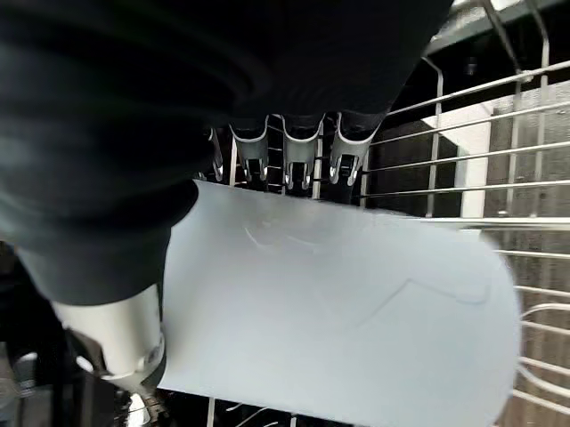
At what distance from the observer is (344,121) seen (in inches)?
4.48

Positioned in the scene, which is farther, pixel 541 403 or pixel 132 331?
pixel 541 403

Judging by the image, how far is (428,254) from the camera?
0.125 m

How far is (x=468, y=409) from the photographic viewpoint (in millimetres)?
128

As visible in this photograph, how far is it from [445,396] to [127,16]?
0.170m

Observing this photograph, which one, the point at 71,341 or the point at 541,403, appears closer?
the point at 71,341

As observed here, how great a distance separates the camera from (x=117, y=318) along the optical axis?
6.7cm

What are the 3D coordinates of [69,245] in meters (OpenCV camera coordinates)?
(-0.038, 0.003, 0.053)

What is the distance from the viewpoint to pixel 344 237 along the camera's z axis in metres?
0.119

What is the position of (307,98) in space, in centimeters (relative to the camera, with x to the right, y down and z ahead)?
(0.9, -3.2, 7.1)

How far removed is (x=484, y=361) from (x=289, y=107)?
14.6 centimetres

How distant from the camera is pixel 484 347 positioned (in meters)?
0.132

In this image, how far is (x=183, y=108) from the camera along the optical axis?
0.050 m

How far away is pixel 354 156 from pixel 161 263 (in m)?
0.104

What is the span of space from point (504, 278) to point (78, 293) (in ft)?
0.546

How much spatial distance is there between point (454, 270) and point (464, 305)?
2.0 centimetres

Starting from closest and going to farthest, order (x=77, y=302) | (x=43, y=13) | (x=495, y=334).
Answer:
(x=43, y=13) → (x=77, y=302) → (x=495, y=334)

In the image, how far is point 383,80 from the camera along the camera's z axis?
0.070 m

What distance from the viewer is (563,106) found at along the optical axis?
176 millimetres

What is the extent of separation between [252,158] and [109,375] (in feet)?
0.330

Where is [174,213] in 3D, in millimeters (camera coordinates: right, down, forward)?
(-22, -3, 62)

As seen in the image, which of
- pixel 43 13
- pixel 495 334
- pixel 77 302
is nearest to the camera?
pixel 43 13
